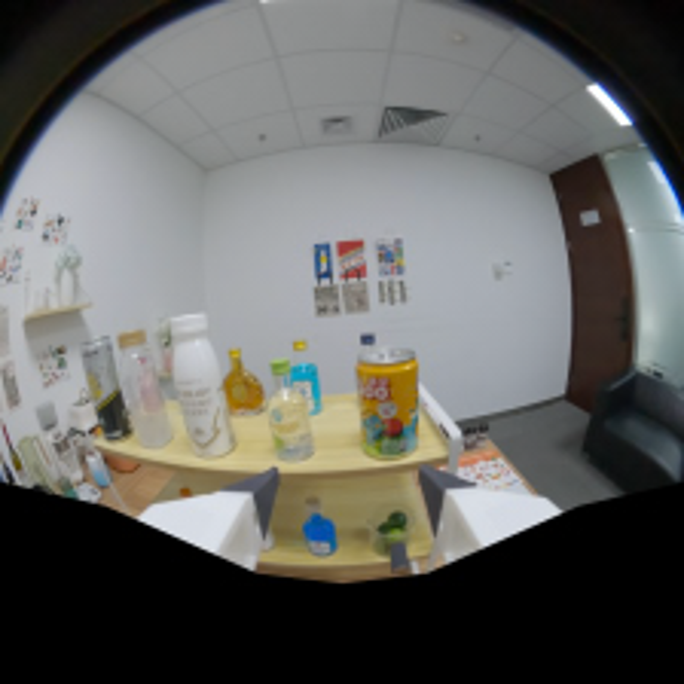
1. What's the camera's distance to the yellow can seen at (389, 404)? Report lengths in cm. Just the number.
21.4
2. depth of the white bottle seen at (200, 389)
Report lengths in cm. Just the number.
22.7
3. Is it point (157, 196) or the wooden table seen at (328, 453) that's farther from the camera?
point (157, 196)
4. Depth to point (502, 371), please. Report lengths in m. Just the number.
2.116
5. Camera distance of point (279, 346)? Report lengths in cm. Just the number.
207.7
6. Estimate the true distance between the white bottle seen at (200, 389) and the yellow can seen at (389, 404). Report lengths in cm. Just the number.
17.5
